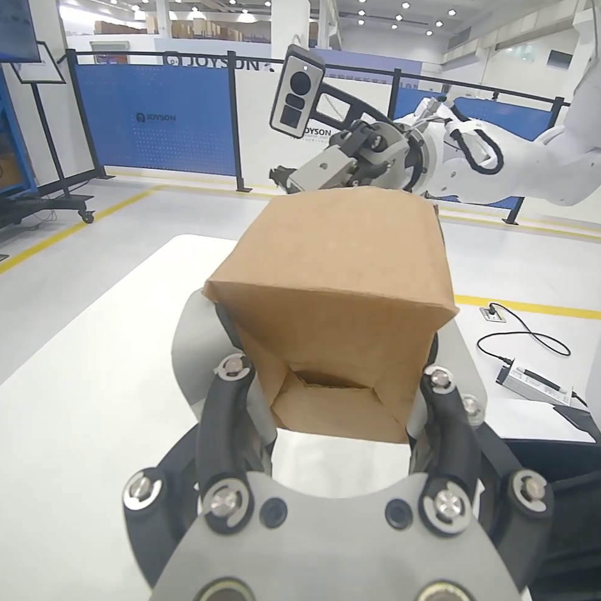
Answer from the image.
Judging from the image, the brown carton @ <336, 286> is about 108 millimetres long.
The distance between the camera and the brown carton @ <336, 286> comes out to 87 millimetres.
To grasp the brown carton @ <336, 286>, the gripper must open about 76 millimetres.
